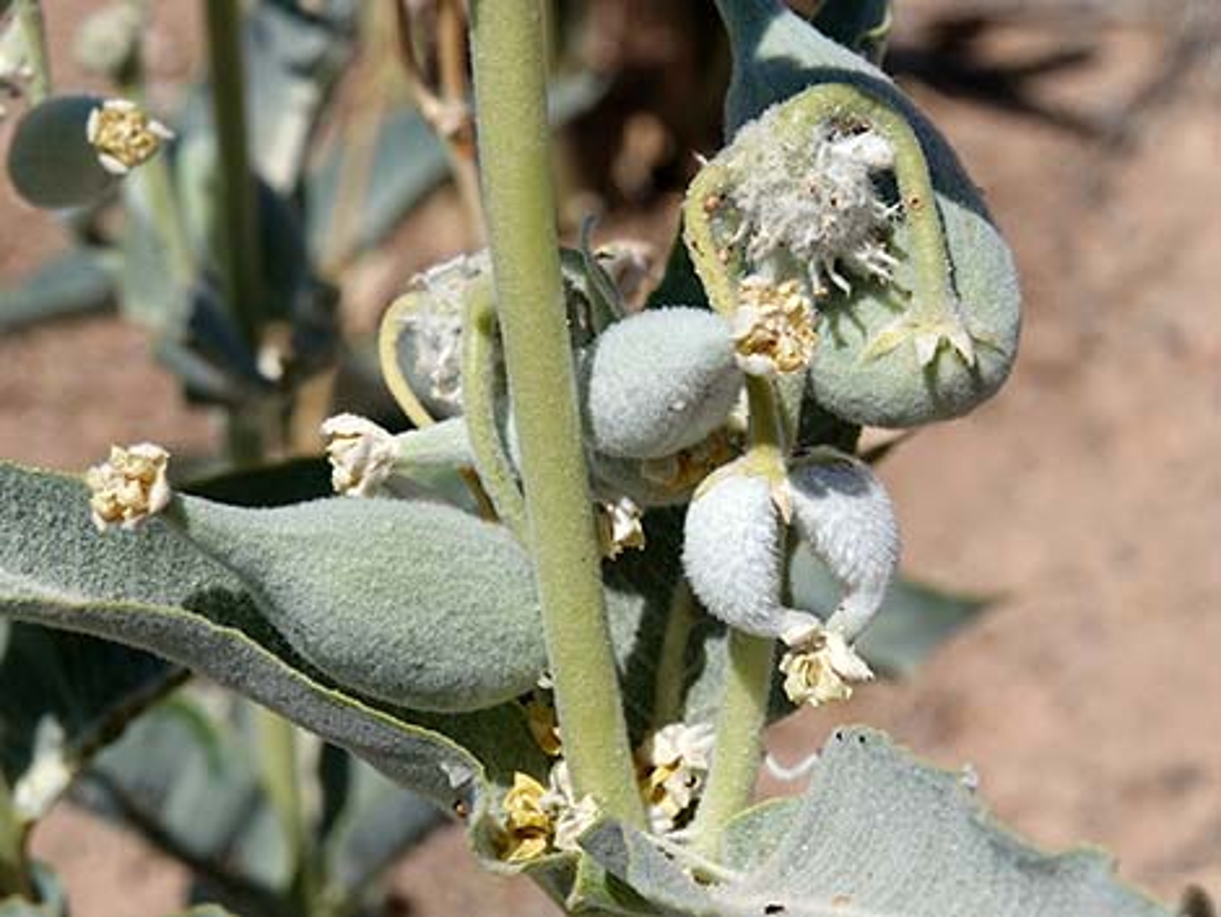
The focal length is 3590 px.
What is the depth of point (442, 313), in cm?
49.0
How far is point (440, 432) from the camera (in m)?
0.479
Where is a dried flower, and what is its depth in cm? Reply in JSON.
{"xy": [814, 198], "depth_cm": 44.5}
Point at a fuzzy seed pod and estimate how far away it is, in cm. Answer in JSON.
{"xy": [385, 593], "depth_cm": 46.4}
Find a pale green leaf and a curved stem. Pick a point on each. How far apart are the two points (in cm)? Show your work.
Pale green leaf: pixel (879, 853), depth ~ 44.9 cm
Curved stem: pixel (487, 411), depth ~ 47.1 cm
Offset across the image ~ 7.5 cm
Depth offset = 47.1 - 44.9 = 2.2 cm
Total distance = sqrt(offset across the image**2 + depth offset**2) = sqrt(7.5**2 + 2.2**2) = 7.8 cm
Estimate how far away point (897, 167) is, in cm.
44.8
